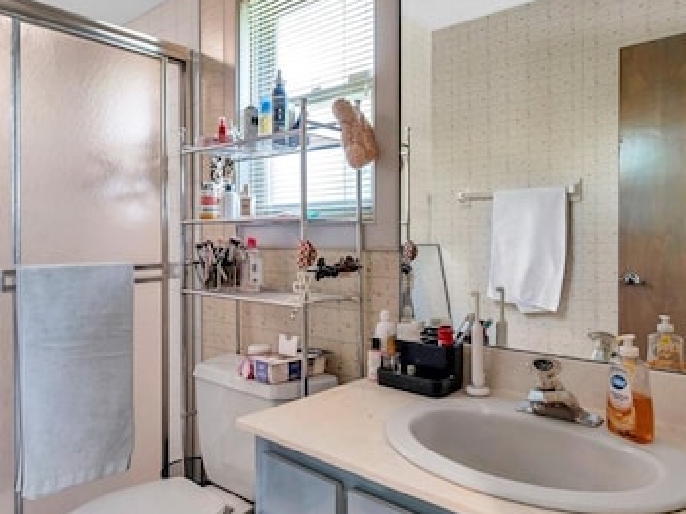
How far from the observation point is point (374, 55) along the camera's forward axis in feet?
5.25

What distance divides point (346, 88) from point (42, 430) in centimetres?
142

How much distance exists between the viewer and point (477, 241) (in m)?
1.41

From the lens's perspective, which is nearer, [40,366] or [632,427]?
[632,427]

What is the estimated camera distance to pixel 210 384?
1.69 metres

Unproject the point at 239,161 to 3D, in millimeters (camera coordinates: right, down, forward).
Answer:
(-401, -367, 1999)

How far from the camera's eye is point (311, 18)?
1.81 meters

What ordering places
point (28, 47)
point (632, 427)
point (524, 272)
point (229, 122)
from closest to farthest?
point (632, 427) < point (524, 272) < point (28, 47) < point (229, 122)

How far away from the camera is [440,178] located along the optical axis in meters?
1.48

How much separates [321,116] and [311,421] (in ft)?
3.39

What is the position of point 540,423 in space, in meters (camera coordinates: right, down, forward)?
(0.42, 0.35, 1.17)

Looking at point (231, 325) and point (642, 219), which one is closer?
point (642, 219)

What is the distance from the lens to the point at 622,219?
1.20 m

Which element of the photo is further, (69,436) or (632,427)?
(69,436)

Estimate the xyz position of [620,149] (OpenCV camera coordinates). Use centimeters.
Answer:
(60, -24, 120)

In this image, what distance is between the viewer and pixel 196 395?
190 cm

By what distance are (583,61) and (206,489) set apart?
1.54 metres

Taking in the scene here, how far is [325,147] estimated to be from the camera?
172 centimetres

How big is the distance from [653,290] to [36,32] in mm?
1889

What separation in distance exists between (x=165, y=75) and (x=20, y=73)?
1.78ft

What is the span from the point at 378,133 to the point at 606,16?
2.09ft

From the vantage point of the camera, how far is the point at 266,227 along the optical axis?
191 centimetres

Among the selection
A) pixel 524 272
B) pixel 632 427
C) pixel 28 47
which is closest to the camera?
pixel 632 427
